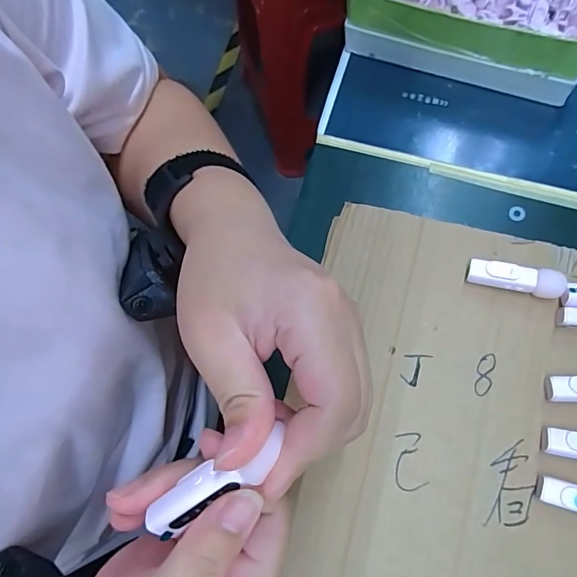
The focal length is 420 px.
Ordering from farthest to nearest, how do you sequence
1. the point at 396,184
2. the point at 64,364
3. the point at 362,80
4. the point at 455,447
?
the point at 362,80 > the point at 396,184 > the point at 455,447 > the point at 64,364

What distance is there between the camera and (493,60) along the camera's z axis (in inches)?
15.41

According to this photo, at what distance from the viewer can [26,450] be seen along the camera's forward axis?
22.0cm

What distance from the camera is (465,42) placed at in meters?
0.391

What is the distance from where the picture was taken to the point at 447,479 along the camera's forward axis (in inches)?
9.63

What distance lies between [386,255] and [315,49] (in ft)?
3.847

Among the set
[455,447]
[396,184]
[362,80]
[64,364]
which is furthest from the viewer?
[362,80]

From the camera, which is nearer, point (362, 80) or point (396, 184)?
point (396, 184)

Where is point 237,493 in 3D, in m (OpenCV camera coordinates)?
(-0.018, 0.075, 0.147)

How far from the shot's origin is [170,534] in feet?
0.513

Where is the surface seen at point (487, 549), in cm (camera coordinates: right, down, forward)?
(12.3, 16.1, 22.5)

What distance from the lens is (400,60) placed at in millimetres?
437

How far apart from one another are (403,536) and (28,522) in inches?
8.22

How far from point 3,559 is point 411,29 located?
487 mm

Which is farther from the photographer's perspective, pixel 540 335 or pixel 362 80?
pixel 362 80

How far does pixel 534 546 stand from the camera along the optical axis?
0.221m

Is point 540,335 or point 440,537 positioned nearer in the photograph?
point 440,537

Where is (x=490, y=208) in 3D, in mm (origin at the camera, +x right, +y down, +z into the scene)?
(189, -72, 377)

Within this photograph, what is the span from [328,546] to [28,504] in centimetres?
16.6

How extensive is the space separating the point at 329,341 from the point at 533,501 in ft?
0.663

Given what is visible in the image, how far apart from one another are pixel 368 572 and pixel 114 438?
0.181 meters

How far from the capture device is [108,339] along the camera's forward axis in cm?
24.3

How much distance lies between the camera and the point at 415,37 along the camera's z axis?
41.0 cm
